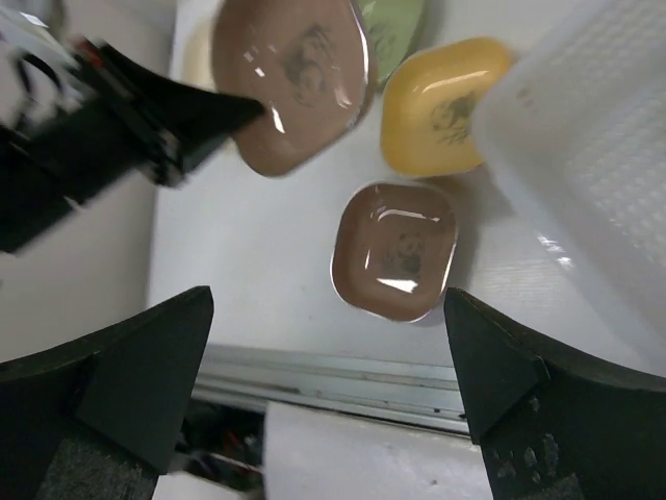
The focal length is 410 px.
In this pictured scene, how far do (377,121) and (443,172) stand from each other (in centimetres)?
13.7

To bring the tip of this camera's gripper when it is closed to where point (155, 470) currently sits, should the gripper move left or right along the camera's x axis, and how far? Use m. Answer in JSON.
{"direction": "left", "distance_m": 0.044}

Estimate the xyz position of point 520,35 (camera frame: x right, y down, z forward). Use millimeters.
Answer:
(184, -218, 417)

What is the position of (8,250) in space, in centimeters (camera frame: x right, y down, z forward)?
(-20.2, 0.2, 24.5)

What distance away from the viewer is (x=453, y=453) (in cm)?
38.7

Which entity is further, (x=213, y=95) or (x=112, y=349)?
(x=213, y=95)

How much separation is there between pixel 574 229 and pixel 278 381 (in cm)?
41.1

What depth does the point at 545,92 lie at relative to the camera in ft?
1.086

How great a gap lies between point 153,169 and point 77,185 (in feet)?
0.181

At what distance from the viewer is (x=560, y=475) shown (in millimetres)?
73

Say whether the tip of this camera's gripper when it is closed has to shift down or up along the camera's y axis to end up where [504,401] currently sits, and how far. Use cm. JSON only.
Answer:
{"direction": "down", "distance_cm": 1.7}

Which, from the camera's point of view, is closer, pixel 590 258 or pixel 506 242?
pixel 590 258

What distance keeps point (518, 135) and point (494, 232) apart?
0.100 m

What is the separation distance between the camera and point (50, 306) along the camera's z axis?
27.19 inches

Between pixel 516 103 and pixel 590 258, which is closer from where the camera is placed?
pixel 590 258

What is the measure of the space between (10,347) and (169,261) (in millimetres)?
269

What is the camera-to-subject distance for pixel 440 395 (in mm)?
416

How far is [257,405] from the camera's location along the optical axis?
1.811ft

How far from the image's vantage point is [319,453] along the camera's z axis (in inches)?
18.73

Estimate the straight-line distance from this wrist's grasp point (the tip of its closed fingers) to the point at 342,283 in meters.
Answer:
0.323

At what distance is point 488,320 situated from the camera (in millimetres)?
109

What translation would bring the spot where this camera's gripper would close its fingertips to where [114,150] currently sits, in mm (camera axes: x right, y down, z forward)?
(-145, -83, 120)

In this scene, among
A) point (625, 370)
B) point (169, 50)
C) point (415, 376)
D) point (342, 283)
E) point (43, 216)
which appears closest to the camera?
point (625, 370)

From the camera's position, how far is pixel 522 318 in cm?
37.7

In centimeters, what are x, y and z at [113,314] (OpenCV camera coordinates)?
(-43.3, 12.7, 76.8)

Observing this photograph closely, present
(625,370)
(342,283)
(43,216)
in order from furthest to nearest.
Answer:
(342,283)
(43,216)
(625,370)

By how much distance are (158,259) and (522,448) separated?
78.1 centimetres
